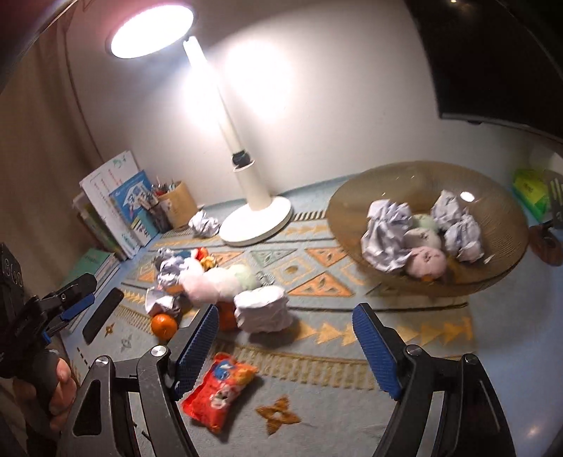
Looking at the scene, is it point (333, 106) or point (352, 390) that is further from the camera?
point (333, 106)

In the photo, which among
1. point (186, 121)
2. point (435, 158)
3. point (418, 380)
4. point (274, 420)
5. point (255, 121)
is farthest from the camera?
point (186, 121)

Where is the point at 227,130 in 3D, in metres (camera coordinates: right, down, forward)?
(-0.107, -0.225, 0.356)

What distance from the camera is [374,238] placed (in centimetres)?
22.2

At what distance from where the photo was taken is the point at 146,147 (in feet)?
1.693

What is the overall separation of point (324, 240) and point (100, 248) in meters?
0.769

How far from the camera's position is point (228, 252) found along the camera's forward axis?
39.7cm

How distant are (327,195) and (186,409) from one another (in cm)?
44.3

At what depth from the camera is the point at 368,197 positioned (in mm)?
319

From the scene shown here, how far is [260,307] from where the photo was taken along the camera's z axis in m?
0.206

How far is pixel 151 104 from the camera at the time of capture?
1.361 ft

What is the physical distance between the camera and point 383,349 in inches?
2.96

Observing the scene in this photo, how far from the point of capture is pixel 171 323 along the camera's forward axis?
0.859 ft

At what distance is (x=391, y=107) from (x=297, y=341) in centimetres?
40.6

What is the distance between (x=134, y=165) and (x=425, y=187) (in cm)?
80.6

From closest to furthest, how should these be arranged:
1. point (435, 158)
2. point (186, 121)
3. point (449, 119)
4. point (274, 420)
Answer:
1. point (274, 420)
2. point (449, 119)
3. point (435, 158)
4. point (186, 121)

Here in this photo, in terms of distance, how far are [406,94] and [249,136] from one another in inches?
13.20

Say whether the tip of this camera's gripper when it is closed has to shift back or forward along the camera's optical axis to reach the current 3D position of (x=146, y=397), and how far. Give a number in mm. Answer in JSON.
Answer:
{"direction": "back", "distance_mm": 83}

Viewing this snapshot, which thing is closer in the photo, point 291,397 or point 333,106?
point 291,397

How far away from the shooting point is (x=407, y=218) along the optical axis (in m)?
0.236

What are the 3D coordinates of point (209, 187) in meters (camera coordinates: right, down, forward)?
(-0.204, -0.171, 0.554)

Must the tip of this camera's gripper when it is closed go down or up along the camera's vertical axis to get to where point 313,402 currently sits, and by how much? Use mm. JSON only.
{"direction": "down", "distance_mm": 102}

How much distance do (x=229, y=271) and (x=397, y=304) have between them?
203mm

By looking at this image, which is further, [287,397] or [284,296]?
[284,296]

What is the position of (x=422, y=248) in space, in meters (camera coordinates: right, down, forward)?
(0.159, -0.002, 0.214)

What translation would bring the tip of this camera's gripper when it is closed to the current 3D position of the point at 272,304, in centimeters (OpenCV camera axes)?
(-1.2, 1.8, 7.9)

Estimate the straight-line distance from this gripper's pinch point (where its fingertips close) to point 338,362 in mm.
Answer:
104
